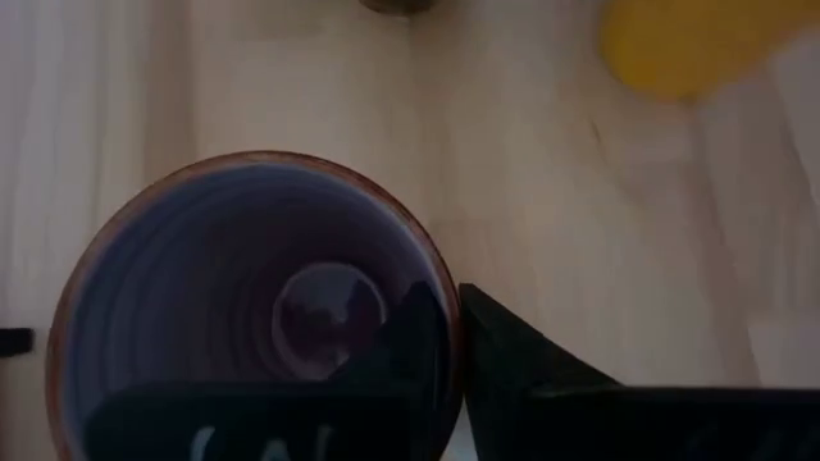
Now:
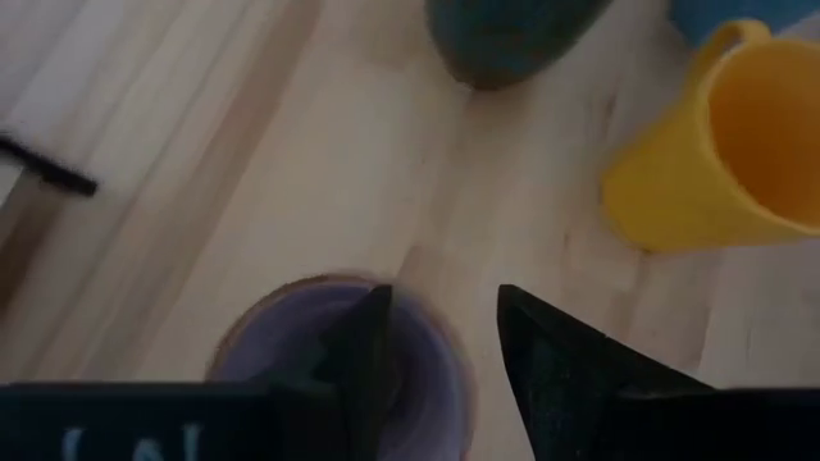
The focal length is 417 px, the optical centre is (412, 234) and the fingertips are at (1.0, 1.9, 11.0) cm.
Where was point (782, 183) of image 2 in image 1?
out of view
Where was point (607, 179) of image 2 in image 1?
[610, 47]
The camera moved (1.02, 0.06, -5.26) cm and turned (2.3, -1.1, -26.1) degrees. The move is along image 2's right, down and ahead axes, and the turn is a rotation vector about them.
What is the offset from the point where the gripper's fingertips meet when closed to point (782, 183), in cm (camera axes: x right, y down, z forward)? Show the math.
Same point in image 1: out of view, so can't triangulate
Depth: about 20.7 cm
Right of the camera: about 18.6 cm
Down from the camera: about -2.5 cm
From the fingertips = (right, down, depth) - fingertips = (18.6, -2.5, 20.7) - (1.0, 1.9, 11.0) = (17.6, -4.4, 9.7) cm
Between the fingers? no
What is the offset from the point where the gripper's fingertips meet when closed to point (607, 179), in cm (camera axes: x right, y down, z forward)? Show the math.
Same point in image 1: (610, 47)
Lens distortion: small
With the camera's turn undone = (610, 47) rotated by (-2.3, 1.1, 26.1) degrees = (676, 171)
Parallax in x = 676 - 607 = 69 px
Pixels from centre = 676 - 412 = 264 px
Depth = (focal length * move right - pixels from centre * move ahead) / parallax = (417 * 1.02 - 264 * (-5.26)) / 69 = (425.34 - (-1388.64)) / 69 = 1813.98 / 69 = 26.3 cm
Right of the camera: about 12.5 cm
Down from the camera: about -3.5 cm
From the fingertips = (right, down, depth) - fingertips = (12.5, -3.5, 26.3) - (1.0, 1.9, 11.0) = (11.5, -5.4, 15.3) cm
Between the fingers? no
